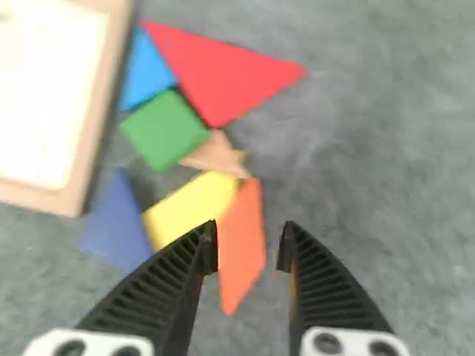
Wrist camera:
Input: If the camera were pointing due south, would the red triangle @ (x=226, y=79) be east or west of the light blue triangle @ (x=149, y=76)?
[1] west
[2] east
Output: 1
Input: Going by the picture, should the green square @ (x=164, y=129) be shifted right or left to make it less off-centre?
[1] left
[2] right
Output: 2
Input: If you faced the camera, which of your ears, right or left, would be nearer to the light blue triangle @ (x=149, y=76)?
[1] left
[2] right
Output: 2
